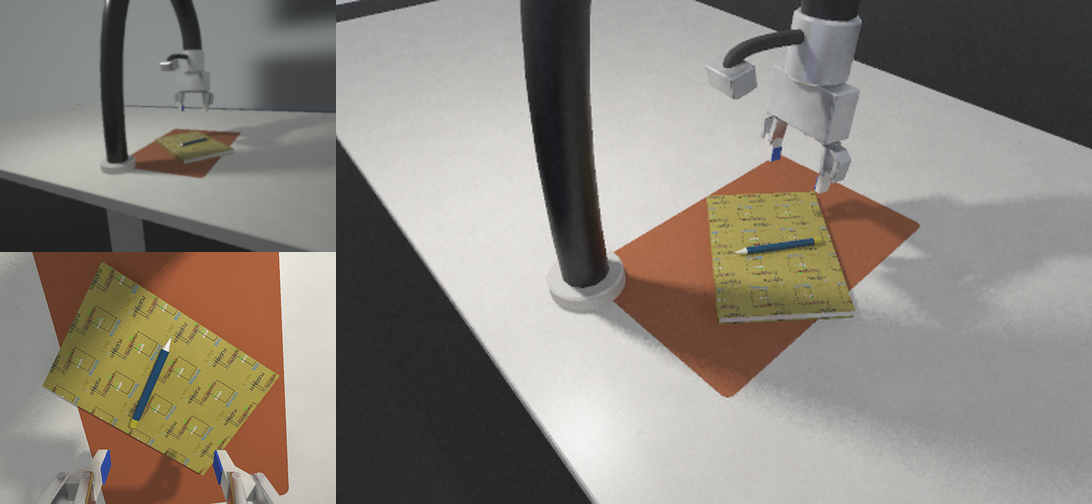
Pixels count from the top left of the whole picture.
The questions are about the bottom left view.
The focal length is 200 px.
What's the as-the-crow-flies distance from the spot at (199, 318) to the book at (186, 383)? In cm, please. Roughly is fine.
7
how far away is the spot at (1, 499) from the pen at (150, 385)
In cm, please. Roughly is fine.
28
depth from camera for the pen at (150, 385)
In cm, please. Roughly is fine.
22
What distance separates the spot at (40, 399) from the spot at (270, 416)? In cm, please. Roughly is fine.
29
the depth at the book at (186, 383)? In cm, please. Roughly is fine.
23
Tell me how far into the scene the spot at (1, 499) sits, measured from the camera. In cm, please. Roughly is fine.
28
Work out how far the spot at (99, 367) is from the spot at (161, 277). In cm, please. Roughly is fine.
12
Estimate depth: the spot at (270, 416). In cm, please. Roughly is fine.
24
